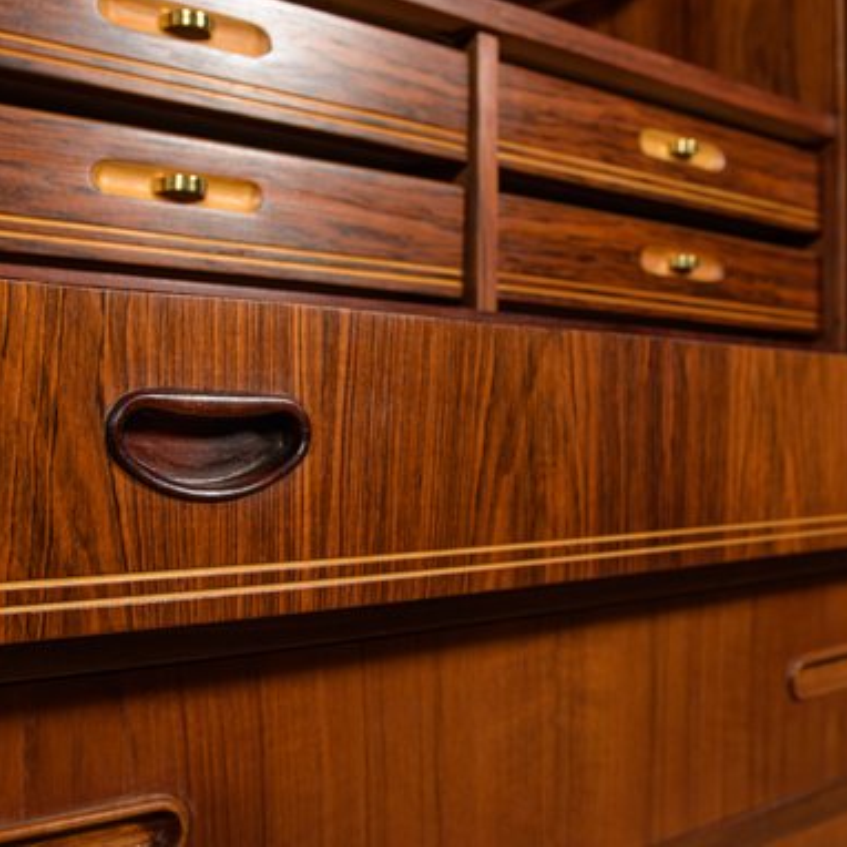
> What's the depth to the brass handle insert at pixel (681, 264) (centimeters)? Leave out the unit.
107.5
